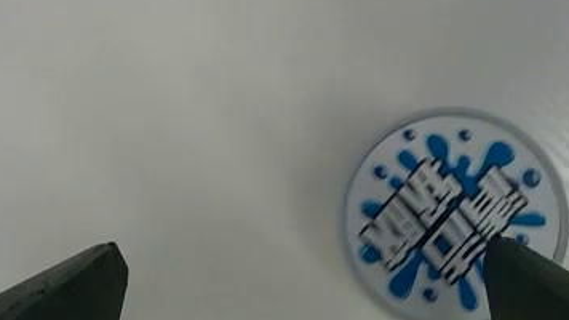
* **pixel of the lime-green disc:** not in view
